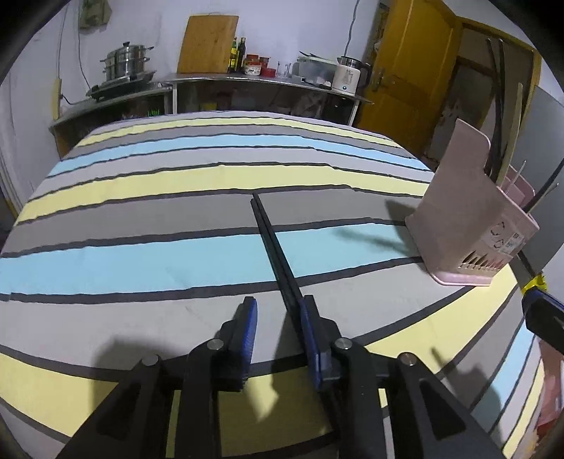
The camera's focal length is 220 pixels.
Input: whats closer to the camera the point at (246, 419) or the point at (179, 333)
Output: The point at (246, 419)
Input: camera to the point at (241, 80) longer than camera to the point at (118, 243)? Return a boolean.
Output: True
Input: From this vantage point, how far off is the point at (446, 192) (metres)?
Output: 0.160 m
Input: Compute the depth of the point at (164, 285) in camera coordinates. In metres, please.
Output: 0.125 m
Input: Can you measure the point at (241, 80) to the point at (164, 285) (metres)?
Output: 1.036 m
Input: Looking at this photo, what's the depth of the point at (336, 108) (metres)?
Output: 1.247 m
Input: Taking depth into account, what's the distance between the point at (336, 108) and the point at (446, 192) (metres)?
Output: 1.432 m
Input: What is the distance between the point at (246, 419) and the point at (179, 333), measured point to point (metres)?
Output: 0.061 m
